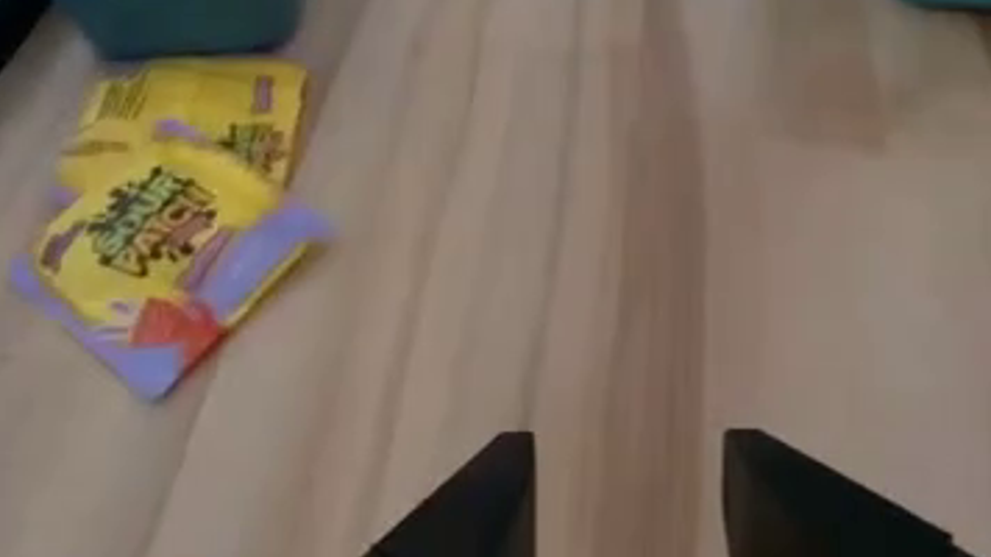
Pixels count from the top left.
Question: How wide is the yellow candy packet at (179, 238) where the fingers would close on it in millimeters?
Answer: About 76 millimetres, judging by the image.

